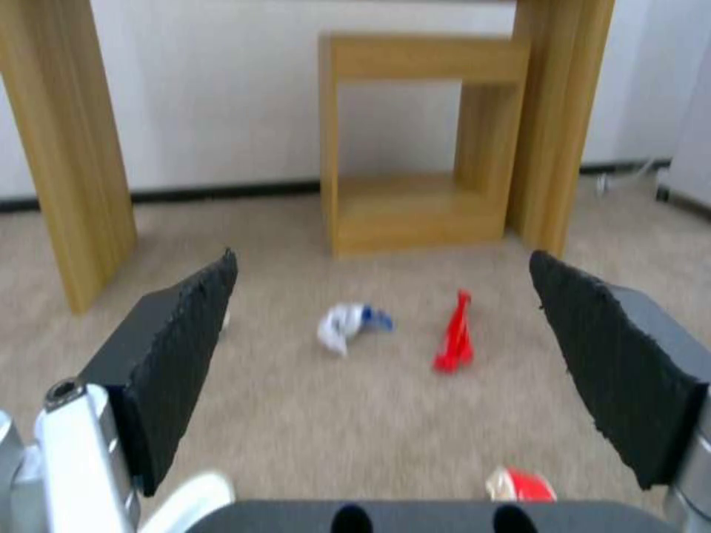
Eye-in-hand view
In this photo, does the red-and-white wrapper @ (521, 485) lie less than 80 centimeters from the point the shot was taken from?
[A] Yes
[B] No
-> A
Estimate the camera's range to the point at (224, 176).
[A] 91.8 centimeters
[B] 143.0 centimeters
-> B
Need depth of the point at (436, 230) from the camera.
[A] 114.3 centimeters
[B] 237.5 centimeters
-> A
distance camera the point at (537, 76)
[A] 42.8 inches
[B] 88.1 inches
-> A
